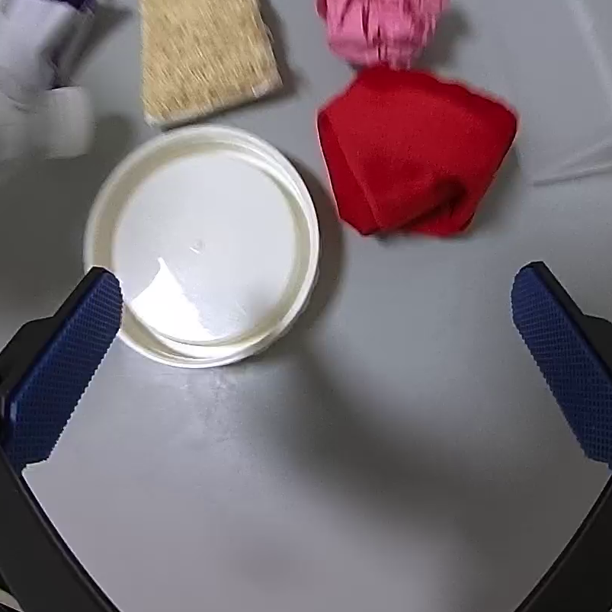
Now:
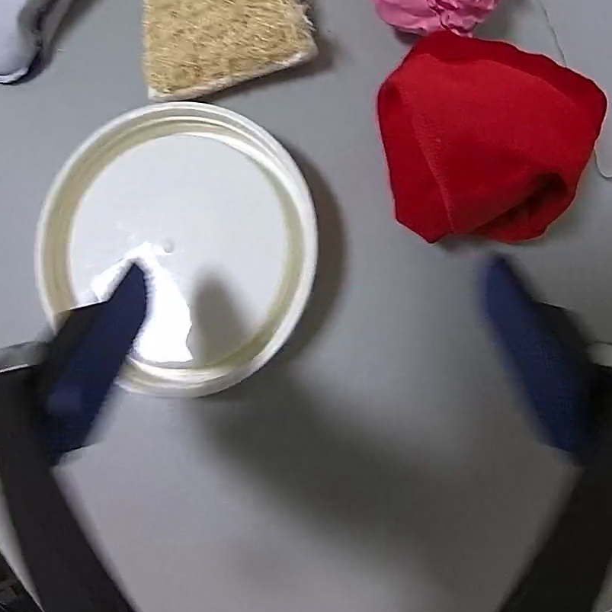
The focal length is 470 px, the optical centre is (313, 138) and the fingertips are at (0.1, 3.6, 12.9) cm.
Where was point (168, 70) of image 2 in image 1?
[161, 99]
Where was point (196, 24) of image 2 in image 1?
[183, 60]
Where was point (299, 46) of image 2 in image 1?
[265, 77]
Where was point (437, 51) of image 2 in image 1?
[368, 81]
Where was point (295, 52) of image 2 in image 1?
[262, 83]
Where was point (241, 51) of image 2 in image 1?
[218, 83]
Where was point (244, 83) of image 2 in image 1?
[222, 110]
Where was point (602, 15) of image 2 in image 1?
[528, 40]
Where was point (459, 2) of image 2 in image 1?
[395, 37]
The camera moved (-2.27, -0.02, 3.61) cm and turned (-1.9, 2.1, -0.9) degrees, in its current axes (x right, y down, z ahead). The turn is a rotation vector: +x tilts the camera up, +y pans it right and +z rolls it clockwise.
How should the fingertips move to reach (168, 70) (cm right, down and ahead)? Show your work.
Same point in image 1: (161, 99)
Lens distortion: small
Corrected for the turn = (161, 99) rotated by (1.9, -2.1, 0.9) degrees = (142, 80)
Shift in x = 142 - 168 = -26 px
Pixels from centre = 142 - 313 = -171 px
Depth = (focal length × move right - pixels from centre × move ahead) / shift = (470 × (-2.27) - (-171) × 3.61) / (-26) = (-1066.9 - (-617.31)) / (-26) = -449.59 / (-26) = 17.3 cm
Right of the camera ≈ -5.6 cm
Down from the camera ≈ -2.6 cm
From the fingertips = (right, down, depth) - fingertips = (-5.6, -2.6, 17.3) - (0.1, 3.6, 12.9) = (-5.7, -6.2, 4.4) cm
Between the fingers? no
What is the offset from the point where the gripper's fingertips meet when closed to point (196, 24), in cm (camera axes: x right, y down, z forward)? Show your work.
Same point in image 1: (183, 60)
Lens distortion: small
Corrected for the turn = (183, 60) rotated by (1.9, -2.1, 0.9) degrees = (165, 41)
Shift in x = 165 - 196 = -31 px
Pixels from centre = 165 - 313 = -148 px
Depth = (focal length × move right - pixels from centre × move ahead) / shift = (470 × (-2.27) - (-148) × 3.61) / (-31) = (-1066.9 - (-534.28)) / (-31) = -532.62 / (-31) = 17.2 cm
Right of the camera ≈ -4.5 cm
Down from the camera ≈ -4.4 cm
From the fingertips = (right, down, depth) - fingertips = (-4.5, -4.4, 17.2) - (0.1, 3.6, 12.9) = (-4.6, -8.0, 4.3) cm
Between the fingers? no
